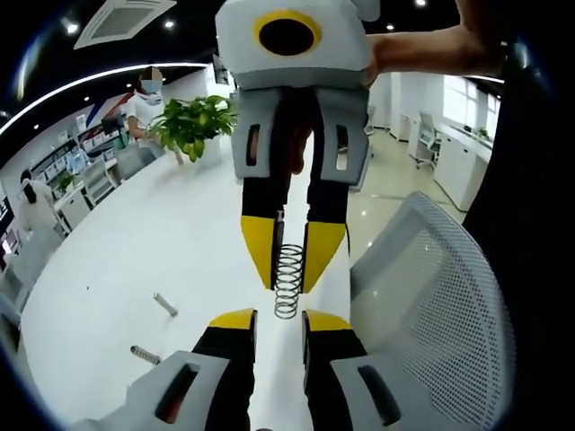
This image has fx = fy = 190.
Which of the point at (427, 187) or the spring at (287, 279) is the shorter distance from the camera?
the spring at (287, 279)
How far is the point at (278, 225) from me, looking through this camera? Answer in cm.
11 cm
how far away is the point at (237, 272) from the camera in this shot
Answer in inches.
12 in
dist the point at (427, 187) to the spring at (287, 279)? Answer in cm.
271 cm
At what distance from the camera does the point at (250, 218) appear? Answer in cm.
11 cm
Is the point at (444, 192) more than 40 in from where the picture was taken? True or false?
true
